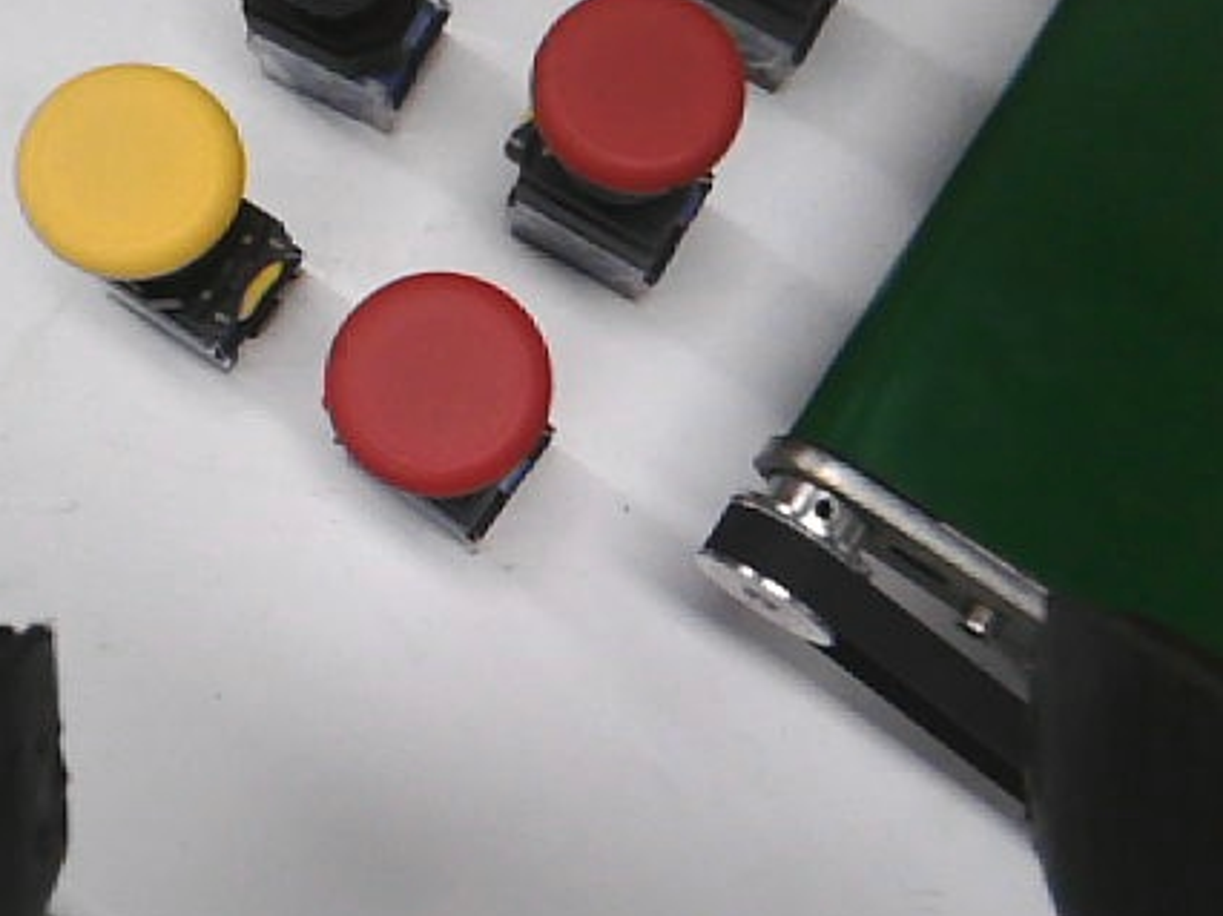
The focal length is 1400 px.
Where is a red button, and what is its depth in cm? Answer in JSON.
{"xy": [437, 366], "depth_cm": 23.5}
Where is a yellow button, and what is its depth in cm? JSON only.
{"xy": [130, 150], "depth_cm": 23.8}
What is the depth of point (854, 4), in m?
0.331
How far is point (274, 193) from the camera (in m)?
0.315
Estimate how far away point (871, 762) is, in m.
0.297
